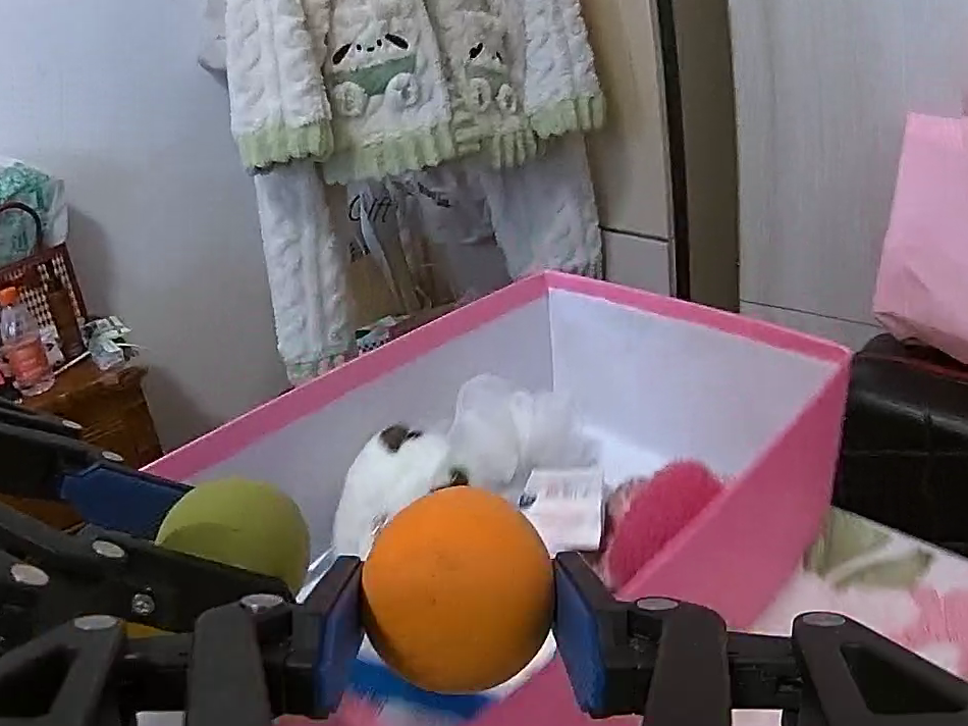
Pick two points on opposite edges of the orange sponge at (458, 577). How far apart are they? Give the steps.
Physical size ≈ 3.9 cm
Endpoints: (458, 485), (458, 694)
Size in the image = 694 - 485 = 209 px
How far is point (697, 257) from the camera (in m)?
1.282
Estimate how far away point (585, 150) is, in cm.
122.5
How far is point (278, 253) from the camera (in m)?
1.029
